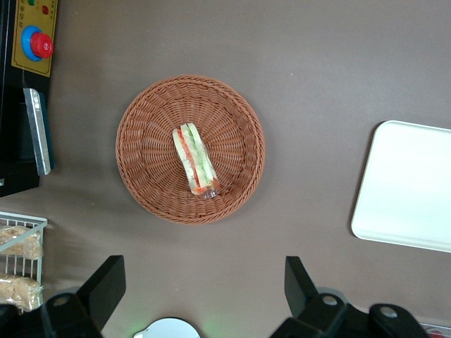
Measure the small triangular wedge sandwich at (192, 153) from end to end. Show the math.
Physical size ≈ 16.3 cm
Opposite edges: (182, 124), (208, 198)
Size in pixels = √((208 − 182)² + (198 − 124)²) = 78 px
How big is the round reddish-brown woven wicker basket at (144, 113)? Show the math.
Physical size ≈ 29.5 cm
Opposite edges: (115, 149), (264, 149)
Size in pixels = 264 − 115 = 149 px
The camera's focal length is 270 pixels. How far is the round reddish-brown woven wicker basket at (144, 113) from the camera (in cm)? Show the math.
Depth = focal length × physical size / size in pixels = 270 × 29.5 / 149 = 53.5 cm
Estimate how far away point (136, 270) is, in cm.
63.8
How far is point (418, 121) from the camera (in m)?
0.569
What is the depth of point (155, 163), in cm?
58.9
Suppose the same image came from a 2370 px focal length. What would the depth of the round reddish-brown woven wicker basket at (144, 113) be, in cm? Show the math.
Depth = focal length × physical size / size in pixels = 2370 × 29.5 / 149 = 469.2 cm
